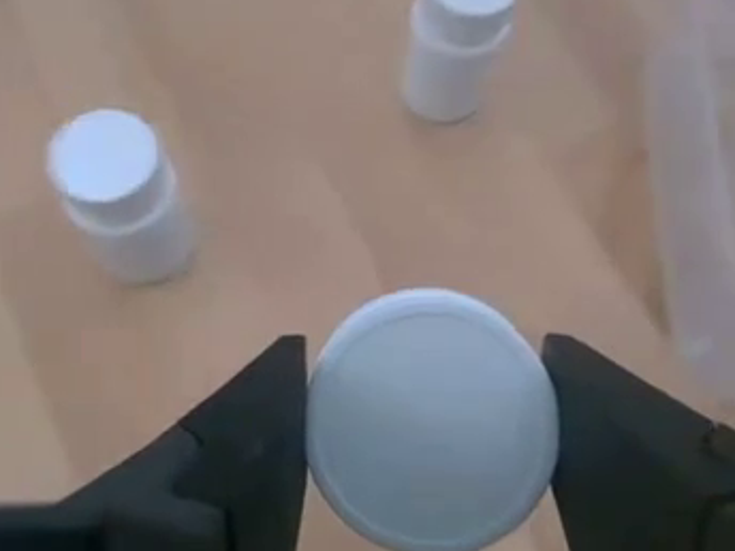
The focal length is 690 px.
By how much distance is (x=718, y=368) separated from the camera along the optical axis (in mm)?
275

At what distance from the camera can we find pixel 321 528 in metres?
0.25

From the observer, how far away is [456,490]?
9.7 centimetres

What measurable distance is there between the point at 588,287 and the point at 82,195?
0.673 feet

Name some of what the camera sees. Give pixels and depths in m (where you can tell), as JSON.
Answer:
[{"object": "transparent basket", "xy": [727, 142]}, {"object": "round cap", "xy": [338, 430], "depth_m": 0.098}]

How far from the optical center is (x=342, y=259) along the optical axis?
0.29 metres

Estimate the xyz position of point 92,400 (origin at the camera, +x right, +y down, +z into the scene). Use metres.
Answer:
(-0.106, 0.048, 0.262)

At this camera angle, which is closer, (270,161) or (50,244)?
(50,244)

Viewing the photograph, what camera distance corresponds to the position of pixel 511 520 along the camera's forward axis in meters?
0.10

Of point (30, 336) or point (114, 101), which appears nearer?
point (30, 336)

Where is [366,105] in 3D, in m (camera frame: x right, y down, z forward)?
(-0.001, -0.079, 0.323)

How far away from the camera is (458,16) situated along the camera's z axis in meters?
0.26

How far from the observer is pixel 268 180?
0.30 meters

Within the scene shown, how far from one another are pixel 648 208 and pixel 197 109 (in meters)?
0.21

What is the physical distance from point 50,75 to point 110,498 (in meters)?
0.30

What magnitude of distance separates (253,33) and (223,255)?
11.8cm

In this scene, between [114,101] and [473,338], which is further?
[114,101]

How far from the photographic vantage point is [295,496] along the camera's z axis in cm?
9.4
